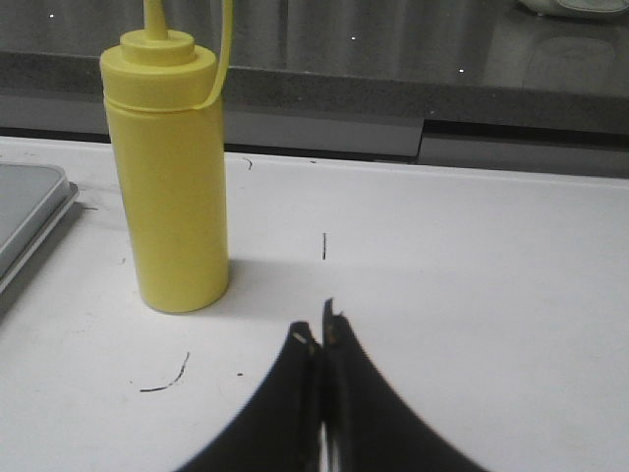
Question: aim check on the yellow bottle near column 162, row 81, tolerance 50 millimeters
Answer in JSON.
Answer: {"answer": false}

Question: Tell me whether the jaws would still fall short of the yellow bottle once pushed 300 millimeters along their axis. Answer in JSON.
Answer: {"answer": false}

